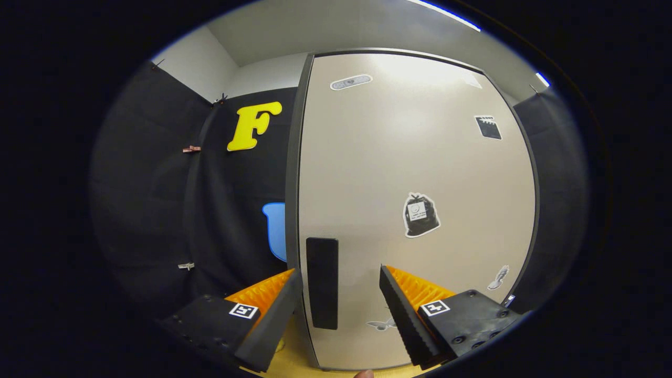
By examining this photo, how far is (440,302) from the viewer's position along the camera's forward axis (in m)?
0.060

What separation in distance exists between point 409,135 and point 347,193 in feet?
0.348

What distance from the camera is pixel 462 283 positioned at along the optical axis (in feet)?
0.470

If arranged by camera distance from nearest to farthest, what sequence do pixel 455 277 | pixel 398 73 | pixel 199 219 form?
pixel 455 277 → pixel 398 73 → pixel 199 219

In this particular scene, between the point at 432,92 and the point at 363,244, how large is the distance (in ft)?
0.815

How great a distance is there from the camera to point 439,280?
0.151m

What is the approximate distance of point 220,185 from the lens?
25.26 inches

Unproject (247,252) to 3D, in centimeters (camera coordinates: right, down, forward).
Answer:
(-40.4, 30.4, 63.5)

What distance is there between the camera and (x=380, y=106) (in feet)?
0.597

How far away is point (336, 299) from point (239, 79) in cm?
138.5

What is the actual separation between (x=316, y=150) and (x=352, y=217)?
0.095 metres

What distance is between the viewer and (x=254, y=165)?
2.172ft

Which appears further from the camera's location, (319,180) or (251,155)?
(251,155)

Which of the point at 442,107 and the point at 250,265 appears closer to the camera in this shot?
the point at 442,107

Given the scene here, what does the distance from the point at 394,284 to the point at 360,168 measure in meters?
0.133

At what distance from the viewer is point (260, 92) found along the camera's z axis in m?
0.744

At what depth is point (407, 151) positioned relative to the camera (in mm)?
173

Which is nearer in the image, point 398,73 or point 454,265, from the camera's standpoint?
point 454,265

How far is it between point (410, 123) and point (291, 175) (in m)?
0.160

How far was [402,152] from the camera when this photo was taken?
17.3 cm

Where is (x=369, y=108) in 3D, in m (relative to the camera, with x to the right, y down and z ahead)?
(0.041, -0.120, 0.184)

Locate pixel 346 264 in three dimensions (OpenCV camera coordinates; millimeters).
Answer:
(10, 90, 171)

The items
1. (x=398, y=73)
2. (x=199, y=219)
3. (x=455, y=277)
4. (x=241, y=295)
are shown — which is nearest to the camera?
(x=241, y=295)
